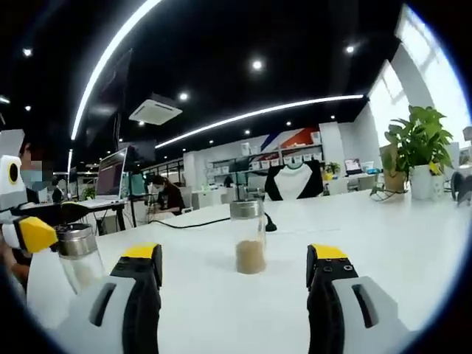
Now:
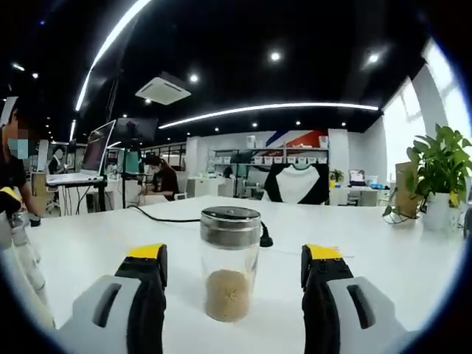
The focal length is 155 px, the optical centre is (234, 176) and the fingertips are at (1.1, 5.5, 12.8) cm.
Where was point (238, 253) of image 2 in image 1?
[252, 221]
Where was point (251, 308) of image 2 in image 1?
[265, 266]
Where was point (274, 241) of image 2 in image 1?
[278, 227]
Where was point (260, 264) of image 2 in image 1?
[268, 241]
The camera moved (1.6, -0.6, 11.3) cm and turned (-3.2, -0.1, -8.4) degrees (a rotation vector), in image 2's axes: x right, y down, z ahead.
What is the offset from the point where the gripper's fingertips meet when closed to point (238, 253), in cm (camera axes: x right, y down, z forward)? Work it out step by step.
Same point in image 1: (252, 221)
Lens distortion: too large to triangulate
Depth ≈ 11.2 cm
Right of the camera ≈ 0.3 cm
Down from the camera ≈ 6.1 cm
From the fingertips = (right, down, depth) − fingertips = (0.3, 6.1, 11.2) − (1.1, 5.5, 12.8) = (-0.8, 0.6, -1.6) cm
Between the fingers? yes
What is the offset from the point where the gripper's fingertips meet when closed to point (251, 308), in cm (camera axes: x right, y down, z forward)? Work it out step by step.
Same point in image 1: (265, 266)
Lens distortion: too large to triangulate
Depth ≈ 13.4 cm
Right of the camera ≈ 2.0 cm
Down from the camera ≈ 15.8 cm
From the fingertips = (right, down, depth) − fingertips = (2.0, 15.8, 13.4) − (1.1, 5.5, 12.8) = (0.9, 10.3, 0.6) cm
Between the fingers? no
